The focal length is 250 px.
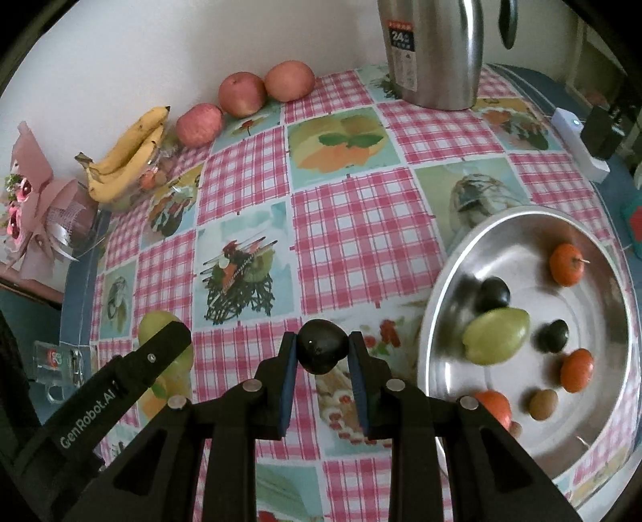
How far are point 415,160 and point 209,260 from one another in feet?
0.769

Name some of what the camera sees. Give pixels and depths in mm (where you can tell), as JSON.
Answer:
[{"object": "dark fruit", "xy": [323, 350], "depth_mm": 109}, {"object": "bench", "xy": [353, 240], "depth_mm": 203}, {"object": "steel bowl", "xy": [533, 224]}]

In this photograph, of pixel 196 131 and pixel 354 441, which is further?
pixel 196 131

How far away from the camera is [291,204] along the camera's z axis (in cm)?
23.3

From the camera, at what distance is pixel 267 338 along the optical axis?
199 mm

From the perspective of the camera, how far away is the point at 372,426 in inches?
2.50

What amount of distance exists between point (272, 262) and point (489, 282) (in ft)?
0.593

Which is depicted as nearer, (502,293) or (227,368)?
(502,293)

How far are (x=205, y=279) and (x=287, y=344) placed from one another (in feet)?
0.558

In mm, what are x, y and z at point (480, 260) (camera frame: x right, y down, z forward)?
(122, -12, 158)

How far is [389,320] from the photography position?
17.7 centimetres

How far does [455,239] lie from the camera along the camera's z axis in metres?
0.180

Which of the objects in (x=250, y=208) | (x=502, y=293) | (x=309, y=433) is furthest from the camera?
(x=250, y=208)

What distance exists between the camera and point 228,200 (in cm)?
25.8

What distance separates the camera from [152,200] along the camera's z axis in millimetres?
319

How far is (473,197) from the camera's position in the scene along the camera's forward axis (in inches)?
7.25

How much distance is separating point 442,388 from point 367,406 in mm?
108

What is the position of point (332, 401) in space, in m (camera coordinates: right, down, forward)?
(0.009, 0.096, 0.170)
